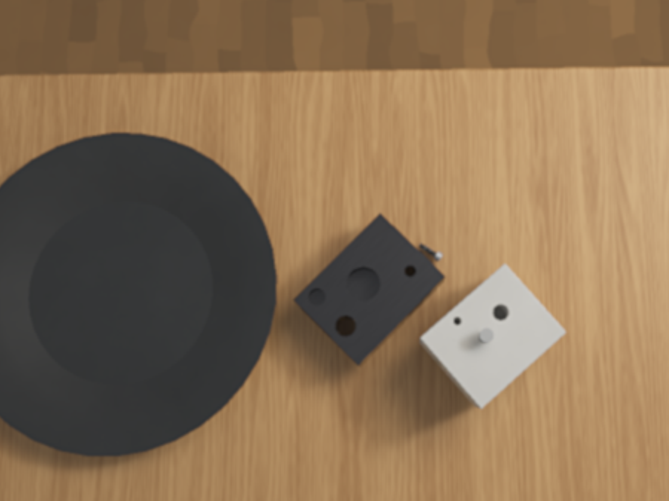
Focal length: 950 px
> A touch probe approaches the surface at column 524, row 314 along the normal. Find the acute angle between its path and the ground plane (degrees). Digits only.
90
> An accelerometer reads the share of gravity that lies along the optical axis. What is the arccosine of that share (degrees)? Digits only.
10
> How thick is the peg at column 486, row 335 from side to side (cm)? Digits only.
1
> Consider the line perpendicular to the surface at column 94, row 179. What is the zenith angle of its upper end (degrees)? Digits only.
18
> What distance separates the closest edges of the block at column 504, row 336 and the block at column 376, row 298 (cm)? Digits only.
2
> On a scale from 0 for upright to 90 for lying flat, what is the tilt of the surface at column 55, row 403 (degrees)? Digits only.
71
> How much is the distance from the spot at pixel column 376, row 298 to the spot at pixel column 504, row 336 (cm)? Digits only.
10
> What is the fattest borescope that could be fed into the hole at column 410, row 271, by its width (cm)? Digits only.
1
